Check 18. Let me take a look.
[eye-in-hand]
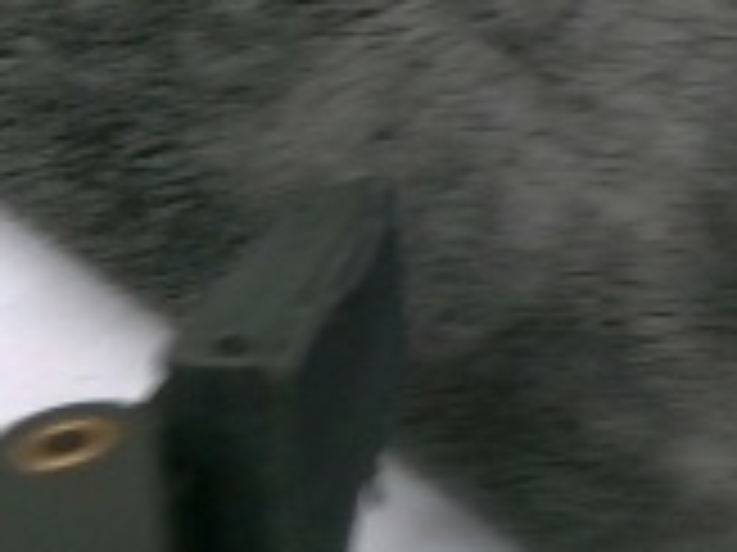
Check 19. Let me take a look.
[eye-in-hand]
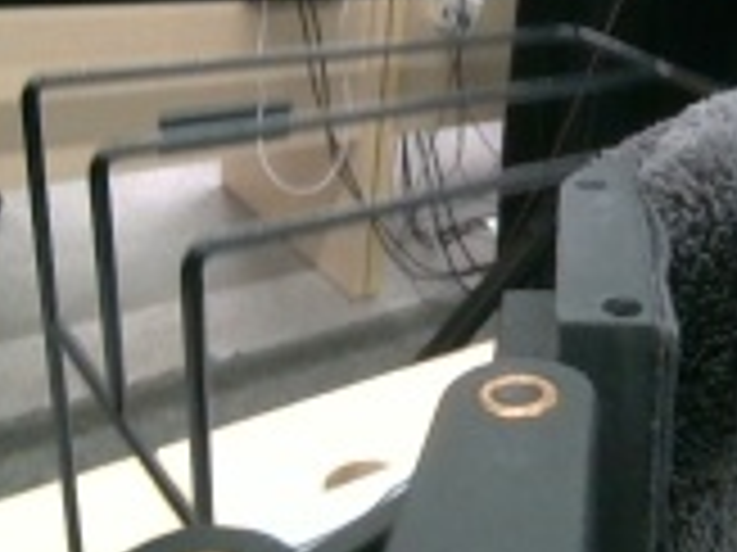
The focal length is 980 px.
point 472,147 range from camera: 1.926m
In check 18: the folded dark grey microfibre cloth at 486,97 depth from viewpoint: 0.153m
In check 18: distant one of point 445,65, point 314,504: point 445,65
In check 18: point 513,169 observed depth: 0.148m
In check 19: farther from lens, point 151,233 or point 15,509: point 151,233
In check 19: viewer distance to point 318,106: 1.695m
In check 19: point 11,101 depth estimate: 1.460m
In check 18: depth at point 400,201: 0.147m
